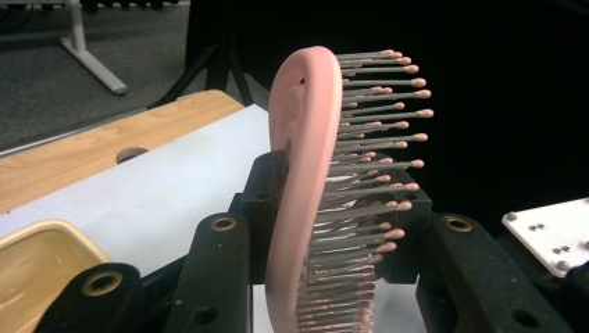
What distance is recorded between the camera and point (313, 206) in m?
0.065

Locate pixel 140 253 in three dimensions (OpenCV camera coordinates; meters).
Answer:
(-0.163, 0.092, 0.319)

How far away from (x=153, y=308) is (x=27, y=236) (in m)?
0.203

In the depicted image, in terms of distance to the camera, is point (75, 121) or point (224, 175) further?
point (75, 121)

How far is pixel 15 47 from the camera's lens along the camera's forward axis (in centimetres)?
139.7

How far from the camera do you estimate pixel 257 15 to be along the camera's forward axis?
124.7 centimetres

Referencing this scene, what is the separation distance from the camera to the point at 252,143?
506 millimetres

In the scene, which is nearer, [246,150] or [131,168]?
[131,168]

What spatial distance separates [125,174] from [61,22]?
6.058 feet

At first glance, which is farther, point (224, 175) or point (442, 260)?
point (224, 175)

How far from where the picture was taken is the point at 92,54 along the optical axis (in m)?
1.555

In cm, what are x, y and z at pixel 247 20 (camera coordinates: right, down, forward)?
(-20.3, -64.0, 130.8)

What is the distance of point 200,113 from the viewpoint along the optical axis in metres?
0.552

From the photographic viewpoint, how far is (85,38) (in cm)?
163.8

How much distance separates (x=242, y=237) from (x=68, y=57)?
1867 millimetres

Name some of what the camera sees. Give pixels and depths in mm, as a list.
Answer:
- yellow container (42, 271): 224 mm
- brush (299, 172): 64 mm

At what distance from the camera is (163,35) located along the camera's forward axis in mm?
1933

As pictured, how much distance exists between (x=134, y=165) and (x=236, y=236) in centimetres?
38.5
